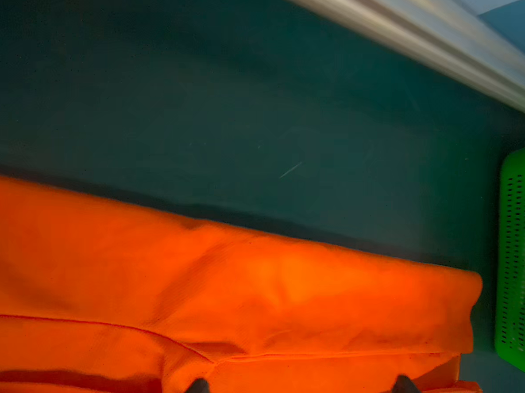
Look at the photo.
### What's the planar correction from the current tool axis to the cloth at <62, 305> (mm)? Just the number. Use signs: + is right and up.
(-130, -30)

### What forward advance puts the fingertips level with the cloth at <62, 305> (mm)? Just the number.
64

